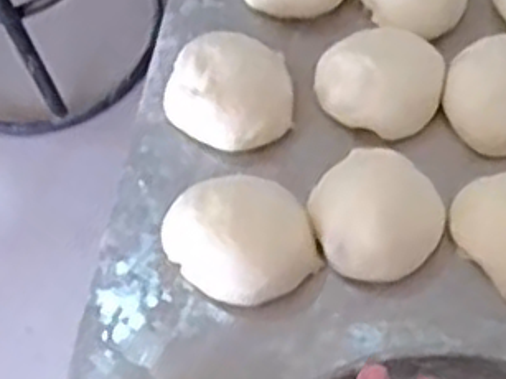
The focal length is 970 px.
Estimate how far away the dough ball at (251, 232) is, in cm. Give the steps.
Endpoints: (160, 242), (316, 243)
True size ~ 8.0 cm
Apparent size = sqrt((316 - 160)**2 + (243 - 242)**2) = 156 px
Depth = focal length * true size / apparent size = 970 * 8.0 / 156 = 49.7 cm
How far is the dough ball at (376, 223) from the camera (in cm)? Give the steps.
Endpoints: (307, 210), (445, 210)
True size ~ 7.3 cm
Apparent size = 445 - 307 = 138 px
Depth = focal length * true size / apparent size = 970 * 7.3 / 138 = 51.3 cm
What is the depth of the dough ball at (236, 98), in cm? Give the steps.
Endpoints: (163, 96), (294, 96)
True size ~ 7.2 cm
Apparent size = 294 - 163 = 131 px
Depth = focal length * true size / apparent size = 970 * 7.2 / 131 = 53.3 cm
